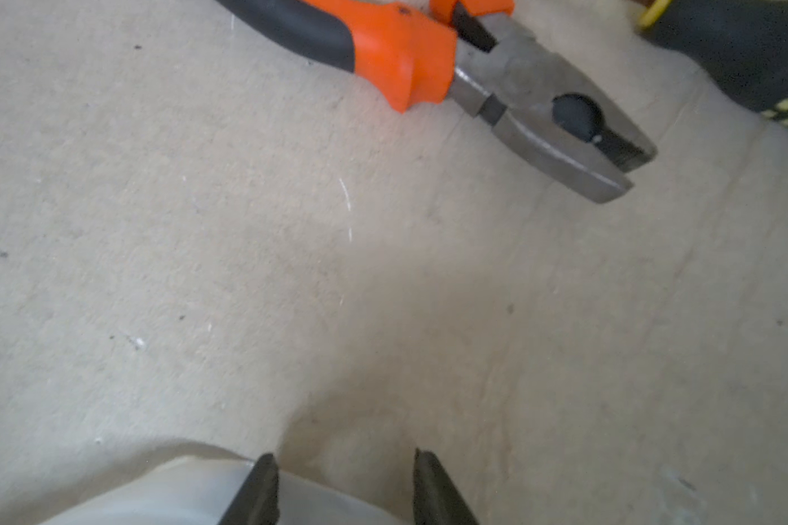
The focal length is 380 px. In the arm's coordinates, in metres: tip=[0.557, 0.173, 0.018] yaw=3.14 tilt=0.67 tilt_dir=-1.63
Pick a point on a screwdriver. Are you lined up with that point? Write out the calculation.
Screwdriver: pixel (774, 39)
Spot straight below the gripper: (347, 470)
Error right in the image ≈ 0.115 m
Error up in the image ≈ 0.107 m
Image right, in the arm's axes = (cos(yaw), sin(yaw)) = (cos(3.14), sin(3.14)) = (-1.000, 0.002)
Image up, in the arm's axes = (-sin(yaw), cos(yaw)) = (-0.002, -1.000)
Move = error right · image right + error up · image up = 0.115 · (-1.000, 0.002) + 0.107 · (-0.002, -1.000) = (-0.115, -0.107) m
Target = tip + move = (0.557, 0.173) + (-0.115, -0.107) = (0.442, 0.066) m
Distance to move = √((-0.115)² + (-0.107)²) = 0.157 m
Lined up (within 0.02 m)? 0.157 ≥ 0.02, so no
